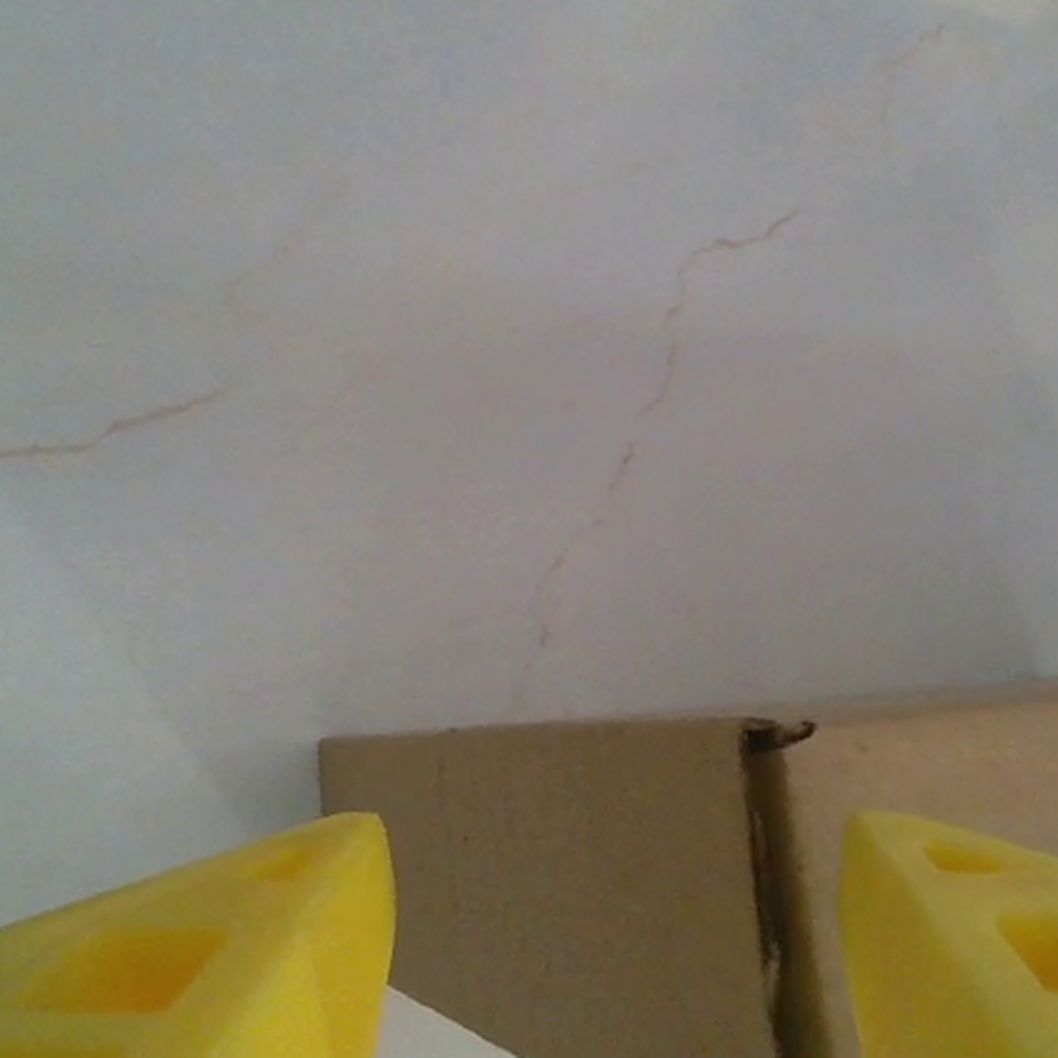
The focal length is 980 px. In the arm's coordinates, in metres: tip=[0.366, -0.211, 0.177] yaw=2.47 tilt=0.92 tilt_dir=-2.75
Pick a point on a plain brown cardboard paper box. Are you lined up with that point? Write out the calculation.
Plain brown cardboard paper box: pixel (612, 882)
Going straight down, the gripper lands at: (238, 839)
Offset right in the image ≈ 0.022 m
Offset up in the image ≈ -0.004 m
Image right, in the arm's axes = (cos(yaw), sin(yaw)) = (cos(2.47), sin(2.47)) = (-0.783, 0.622)
Image up, in the arm's axes = (-sin(yaw), cos(yaw)) = (-0.622, -0.783)
Move = offset right * image right + offset up * image up = 0.022 * (-0.783, 0.622) + (-0.004) * (-0.622, -0.783) = (-0.015, 0.017) m
Target = tip + move = (0.366, -0.211) + (-0.015, 0.017) = (0.351, -0.194) m
Length of the move = sqrt((-0.015)^2 + 0.017^2) = 0.023 m
Lined up (within 0.02 m)? 0.023 >= 0.02, so no
